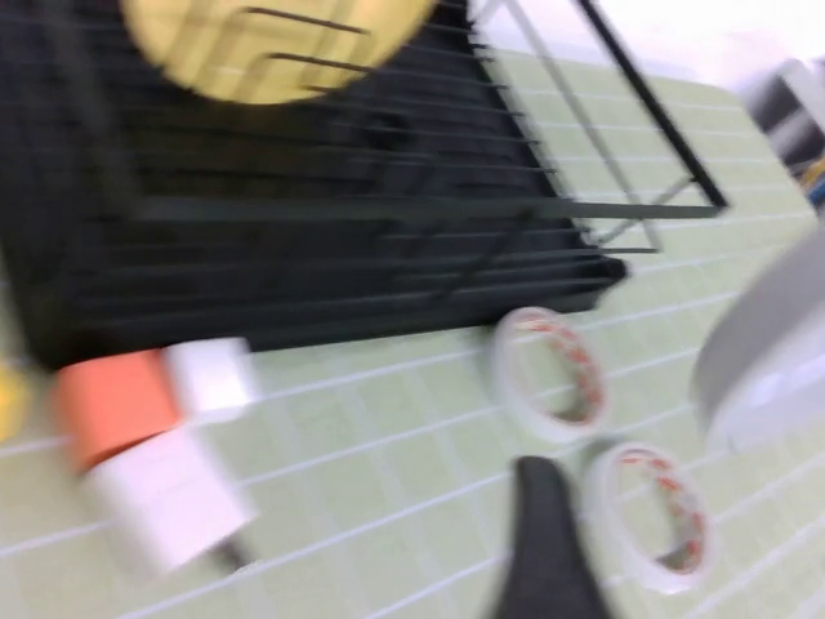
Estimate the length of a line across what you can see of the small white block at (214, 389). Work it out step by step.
Actual span ≈ 3.9 cm
Opposite edges: (203, 341), (222, 421)
Span in the image = √((222 − 203)² + (421 − 341)²) = 82 px
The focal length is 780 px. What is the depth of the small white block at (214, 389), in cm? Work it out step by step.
Depth = focal length × actual span ÷ span in the image = 780 × 3.9 ÷ 82 = 37.1 cm
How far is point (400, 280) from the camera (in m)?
0.463
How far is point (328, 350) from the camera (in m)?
0.445
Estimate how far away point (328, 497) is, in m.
0.396
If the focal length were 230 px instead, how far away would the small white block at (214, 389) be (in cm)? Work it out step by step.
Depth = focal length × actual span ÷ span in the image = 230 × 3.9 ÷ 82 = 10.9 cm
